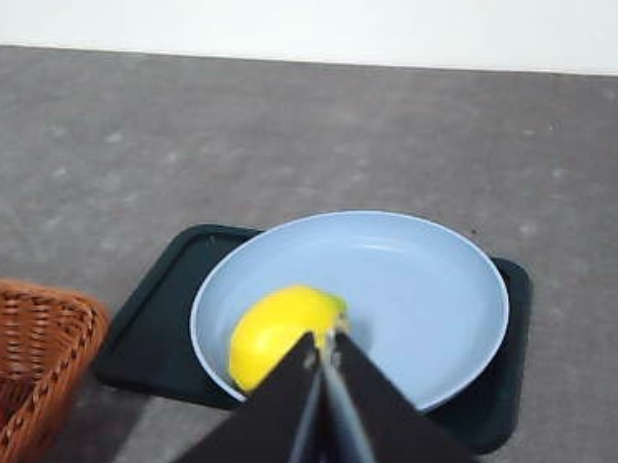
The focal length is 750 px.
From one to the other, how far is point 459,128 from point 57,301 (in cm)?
40.2

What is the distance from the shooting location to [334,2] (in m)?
0.795

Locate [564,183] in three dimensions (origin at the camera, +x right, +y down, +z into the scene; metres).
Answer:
(0.207, -0.039, 0.605)

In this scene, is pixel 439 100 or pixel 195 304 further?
pixel 439 100

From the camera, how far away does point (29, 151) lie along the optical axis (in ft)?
2.392

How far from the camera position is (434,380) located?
43.8 centimetres

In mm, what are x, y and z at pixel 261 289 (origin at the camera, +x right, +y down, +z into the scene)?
(-32, 40, 511)

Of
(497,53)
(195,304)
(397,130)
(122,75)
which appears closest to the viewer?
(195,304)

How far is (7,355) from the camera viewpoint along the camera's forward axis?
0.472m

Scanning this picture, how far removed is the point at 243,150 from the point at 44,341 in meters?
0.293

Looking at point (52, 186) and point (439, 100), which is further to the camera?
point (439, 100)

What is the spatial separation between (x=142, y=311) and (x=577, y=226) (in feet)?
1.062

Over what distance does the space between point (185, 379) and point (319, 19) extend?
481 millimetres

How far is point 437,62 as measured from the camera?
2.624 feet

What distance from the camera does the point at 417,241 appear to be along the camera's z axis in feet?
1.731

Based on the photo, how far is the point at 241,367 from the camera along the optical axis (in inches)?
16.41

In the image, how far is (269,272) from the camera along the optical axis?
1.707 ft

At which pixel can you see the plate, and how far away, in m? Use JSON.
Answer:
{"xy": [427, 292], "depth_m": 0.500}
